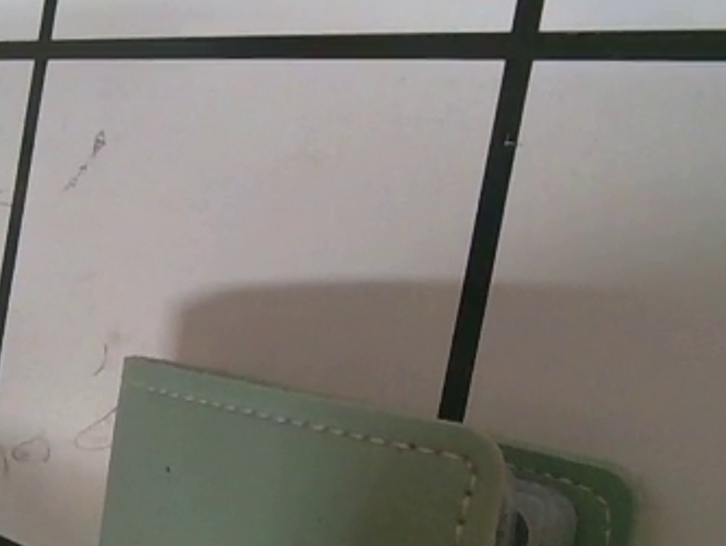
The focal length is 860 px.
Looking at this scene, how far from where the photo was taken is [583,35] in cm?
12.2

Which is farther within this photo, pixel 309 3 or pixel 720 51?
pixel 309 3

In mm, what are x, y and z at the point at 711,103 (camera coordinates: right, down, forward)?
(43, -21, 114)

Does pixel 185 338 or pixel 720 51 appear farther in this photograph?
pixel 185 338

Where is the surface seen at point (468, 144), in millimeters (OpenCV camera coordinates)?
(15, -18, 128)

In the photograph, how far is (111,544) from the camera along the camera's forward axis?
12.5cm

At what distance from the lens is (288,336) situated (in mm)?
138

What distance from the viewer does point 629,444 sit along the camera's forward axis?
11.2 cm

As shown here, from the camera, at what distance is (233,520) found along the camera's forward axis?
107 millimetres

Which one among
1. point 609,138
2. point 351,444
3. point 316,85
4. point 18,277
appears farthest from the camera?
point 18,277

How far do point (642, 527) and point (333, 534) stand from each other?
0.042 m

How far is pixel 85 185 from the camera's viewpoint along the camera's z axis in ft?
0.535

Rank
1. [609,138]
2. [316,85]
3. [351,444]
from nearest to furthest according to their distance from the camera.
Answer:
[351,444]
[609,138]
[316,85]

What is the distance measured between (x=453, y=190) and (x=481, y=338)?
22 mm

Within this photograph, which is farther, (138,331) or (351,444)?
(138,331)

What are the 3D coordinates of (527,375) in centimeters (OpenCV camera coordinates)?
(2.2, 1.4, 11.9)

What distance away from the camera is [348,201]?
136 millimetres

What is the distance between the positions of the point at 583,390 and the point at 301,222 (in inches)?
2.03

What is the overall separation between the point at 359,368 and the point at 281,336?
1.5 cm

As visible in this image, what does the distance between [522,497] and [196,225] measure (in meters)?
0.075

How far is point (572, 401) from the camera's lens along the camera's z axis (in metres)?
0.116

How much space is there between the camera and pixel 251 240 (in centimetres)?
14.4

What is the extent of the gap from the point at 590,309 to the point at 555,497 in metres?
0.026
